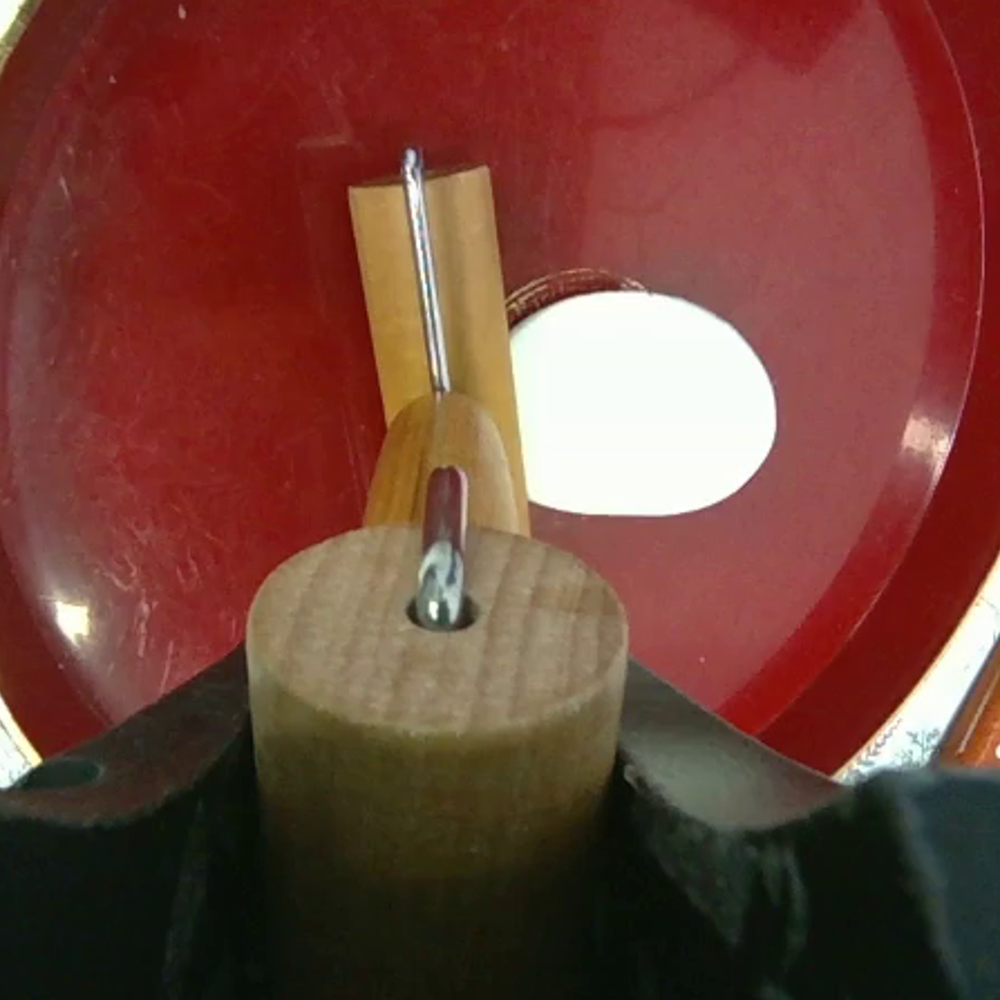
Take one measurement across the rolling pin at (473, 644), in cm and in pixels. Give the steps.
Real size: about 3.4 cm
Endpoints: (247, 644), (625, 644)
Size in the image = 625 - 247 = 378 px
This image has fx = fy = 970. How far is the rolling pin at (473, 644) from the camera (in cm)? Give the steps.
Depth = focal length * real size / size in the image = 970 * 3.4 / 378 = 8.7 cm
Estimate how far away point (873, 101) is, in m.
0.256
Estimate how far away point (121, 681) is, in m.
0.231
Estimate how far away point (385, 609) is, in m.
0.092
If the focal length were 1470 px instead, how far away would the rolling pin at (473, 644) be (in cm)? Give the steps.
Depth = focal length * real size / size in the image = 1470 * 3.4 / 378 = 13.2 cm
